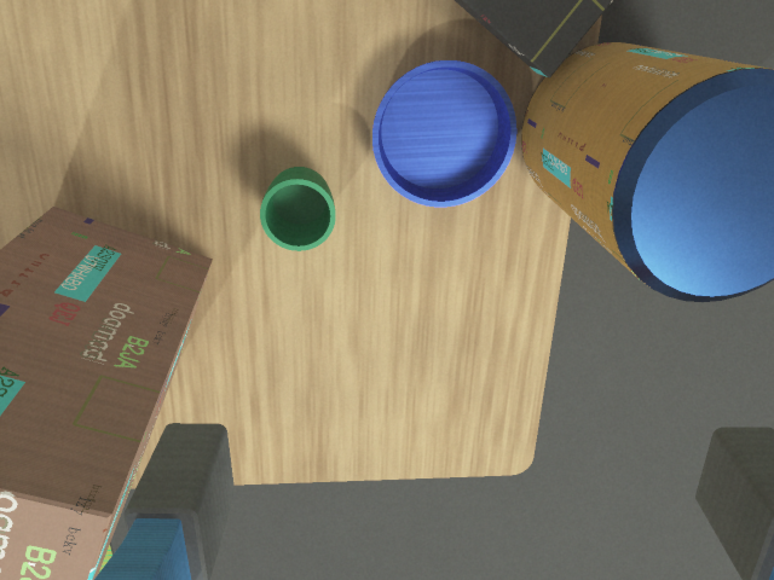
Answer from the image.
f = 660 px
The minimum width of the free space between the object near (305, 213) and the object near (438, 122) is 23 millimeters.
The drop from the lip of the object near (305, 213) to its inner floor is 25 millimeters.
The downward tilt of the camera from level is 65°.
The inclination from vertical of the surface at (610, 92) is 0°.
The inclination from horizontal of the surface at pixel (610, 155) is 90°.
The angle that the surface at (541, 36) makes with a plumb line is 90°.
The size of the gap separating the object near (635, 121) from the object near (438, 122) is 6 millimeters.
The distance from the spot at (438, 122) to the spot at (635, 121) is 105 millimeters.
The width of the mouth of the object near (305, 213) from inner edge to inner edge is 27 millimeters.
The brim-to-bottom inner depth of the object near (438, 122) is 12 millimeters.
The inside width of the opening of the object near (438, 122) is 56 millimeters.
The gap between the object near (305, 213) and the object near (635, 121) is 86 millimeters.
